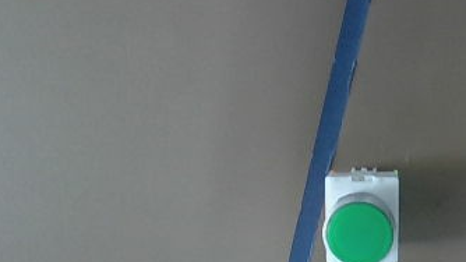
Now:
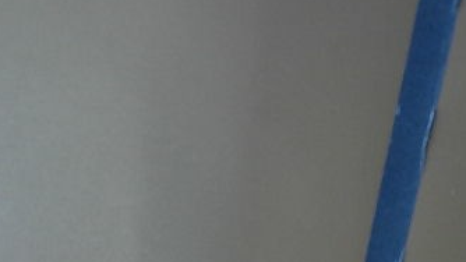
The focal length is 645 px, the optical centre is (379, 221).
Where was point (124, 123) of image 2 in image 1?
[176, 60]
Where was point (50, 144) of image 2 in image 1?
[132, 71]
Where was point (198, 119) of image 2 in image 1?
[219, 60]
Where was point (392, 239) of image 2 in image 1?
[329, 137]
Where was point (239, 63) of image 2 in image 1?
[244, 29]
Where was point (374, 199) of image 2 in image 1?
[319, 113]
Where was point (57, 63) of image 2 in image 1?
[140, 24]
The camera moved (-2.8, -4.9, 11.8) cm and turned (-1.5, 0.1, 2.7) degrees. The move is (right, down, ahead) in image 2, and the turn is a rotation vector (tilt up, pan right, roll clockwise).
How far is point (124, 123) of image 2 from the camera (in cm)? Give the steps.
Same point in image 1: (176, 60)
Lens distortion: small
Without the rotation = (176, 60) rotated by (1.5, -0.1, -2.7) degrees = (166, 52)
Disparity in y = 52 − 123 = -71 px
Pixels from centre = 52 − 221 = -169 px
Depth = (focal length × move down − pixels from centre × move ahead) ÷ disparity = (645 × (-4.9) − (-169) × 11.8) ÷ (-71) = (-3160.5 − (-1994.2)) ÷ (-71) = -1166.3 ÷ (-71) = 16.4 cm
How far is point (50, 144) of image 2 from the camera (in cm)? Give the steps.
Same point in image 1: (132, 71)
Lens distortion: small
Without the rotation = (132, 71) rotated by (1.5, -0.1, -2.7) degrees = (122, 65)
Disparity in y = 65 − 144 = -79 px
Pixels from centre = 65 − 221 = -156 px
Depth = (focal length × move down − pixels from centre × move ahead) ÷ disparity = (645 × (-4.9) − (-156) × 11.8) ÷ (-79) = (-3160.5 − (-1840.8)) ÷ (-79) = -1319.7 ÷ (-79) = 16.7 cm
